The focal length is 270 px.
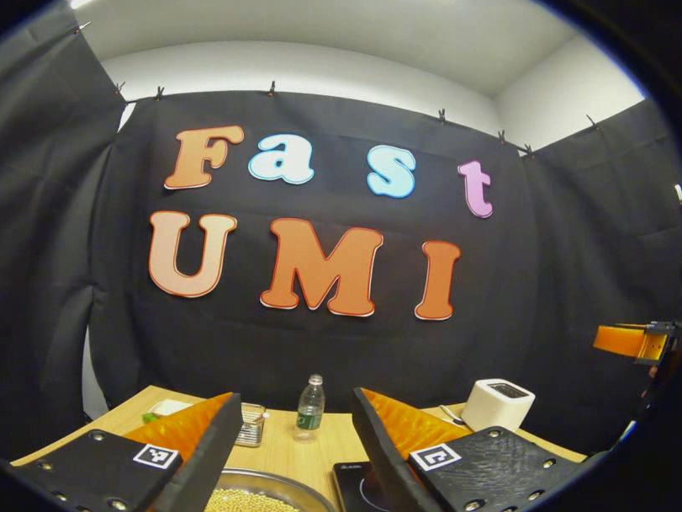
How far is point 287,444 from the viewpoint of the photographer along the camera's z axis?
0.508 metres

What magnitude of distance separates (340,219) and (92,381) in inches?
46.83

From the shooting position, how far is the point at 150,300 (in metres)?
0.743

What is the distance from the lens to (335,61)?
1.100 meters

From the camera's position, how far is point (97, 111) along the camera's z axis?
0.613 metres

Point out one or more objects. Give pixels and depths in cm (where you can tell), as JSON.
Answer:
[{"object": "shallow metal pot", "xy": [318, 498]}, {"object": "table", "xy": [282, 451], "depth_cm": 46.9}, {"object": "black induction cooktop", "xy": [363, 501]}, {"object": "water bottle", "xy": [309, 408]}, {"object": "white toaster", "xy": [498, 402], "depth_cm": 51.7}, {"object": "small wire basket", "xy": [252, 424]}]

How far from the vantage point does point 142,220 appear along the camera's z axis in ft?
2.474

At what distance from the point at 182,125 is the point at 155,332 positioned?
0.907 m

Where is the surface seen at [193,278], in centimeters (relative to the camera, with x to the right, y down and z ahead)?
(-47.2, 8.2, 77.2)

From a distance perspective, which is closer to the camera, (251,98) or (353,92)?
(251,98)

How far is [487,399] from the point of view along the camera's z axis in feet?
1.866

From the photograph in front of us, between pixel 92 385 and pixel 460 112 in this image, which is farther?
pixel 460 112

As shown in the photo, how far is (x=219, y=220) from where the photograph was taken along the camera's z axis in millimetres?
791

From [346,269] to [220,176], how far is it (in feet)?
1.810

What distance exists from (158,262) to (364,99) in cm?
122.1

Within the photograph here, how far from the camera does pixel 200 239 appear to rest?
30.78 inches

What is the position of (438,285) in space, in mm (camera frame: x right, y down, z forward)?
(346, 115, 897)
